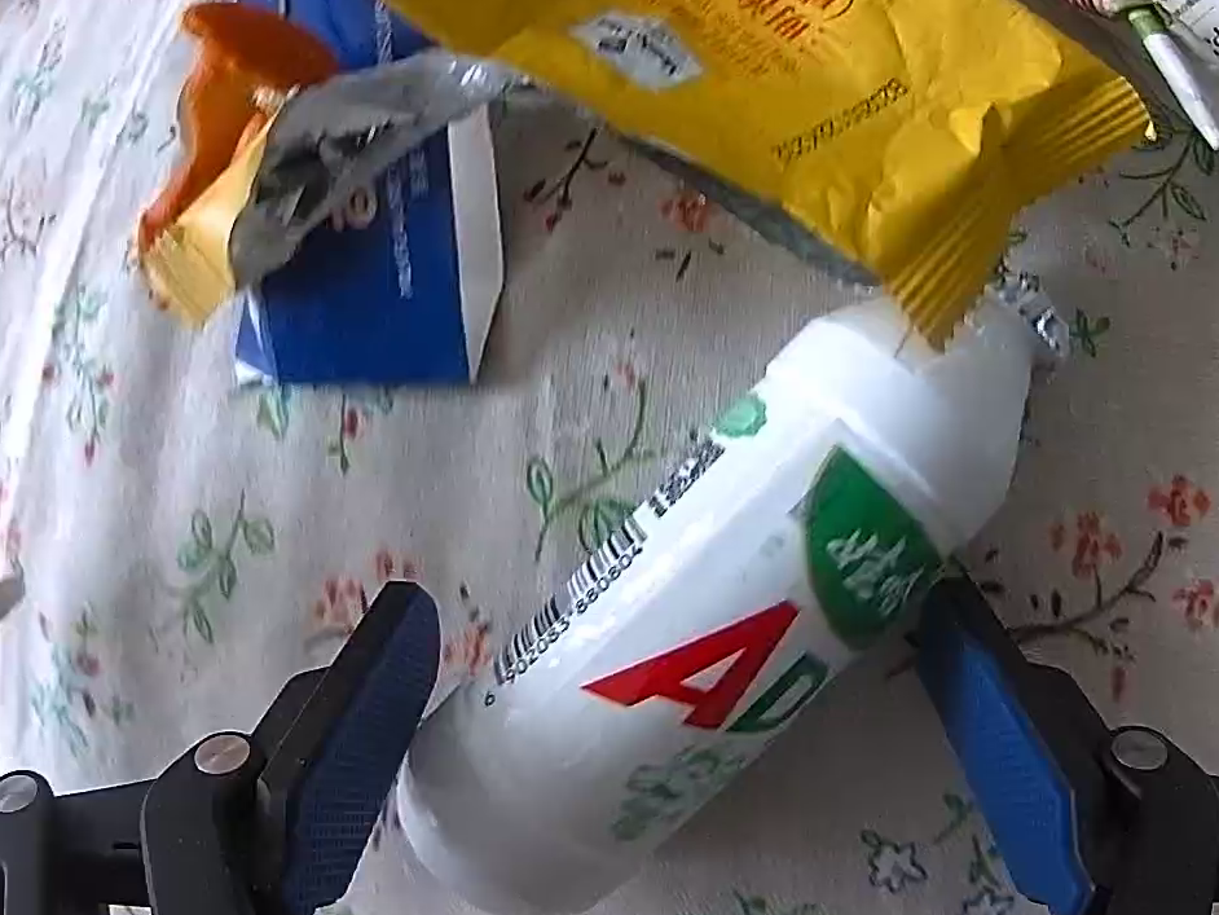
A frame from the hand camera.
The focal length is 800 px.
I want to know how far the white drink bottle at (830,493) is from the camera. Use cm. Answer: 9 centimeters
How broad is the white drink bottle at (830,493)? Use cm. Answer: 3 centimeters
